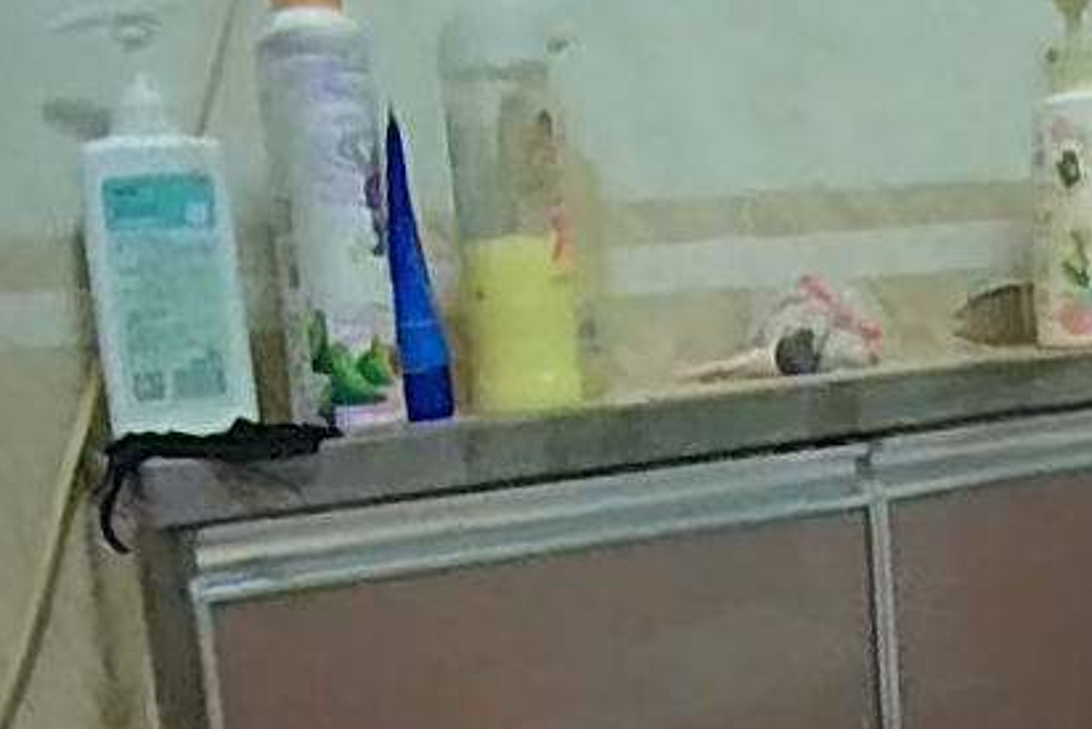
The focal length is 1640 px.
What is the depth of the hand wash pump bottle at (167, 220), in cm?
84.6
